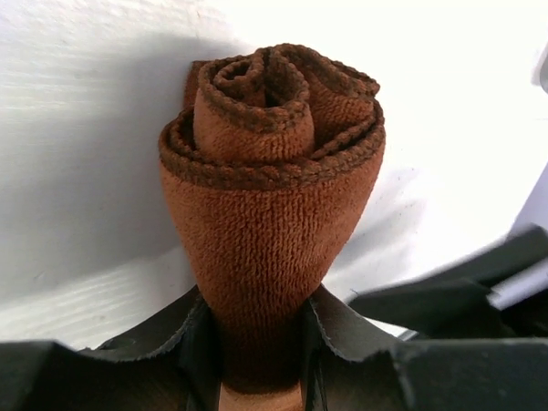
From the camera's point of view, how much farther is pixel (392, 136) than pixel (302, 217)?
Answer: The camera's distance to pixel (392, 136) is greater than its distance to pixel (302, 217) by 5.8 inches.
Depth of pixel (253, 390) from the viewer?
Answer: The z-distance from the camera to pixel (253, 390) is 4.3 inches.
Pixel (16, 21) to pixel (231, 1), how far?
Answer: Straight-line distance, pixel (16, 21) to pixel (231, 1): 2.6 inches.
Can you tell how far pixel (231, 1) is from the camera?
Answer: The camera depth at pixel (231, 1) is 5.0 inches.
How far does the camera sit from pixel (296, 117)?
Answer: The range from the camera to pixel (296, 117) is 3.1 inches.
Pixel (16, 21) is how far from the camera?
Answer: The distance from the camera to pixel (16, 21) is 3.7 inches.
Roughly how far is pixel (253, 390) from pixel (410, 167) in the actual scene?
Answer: The distance separating pixel (253, 390) and pixel (410, 167) is roughly 8.2 inches.
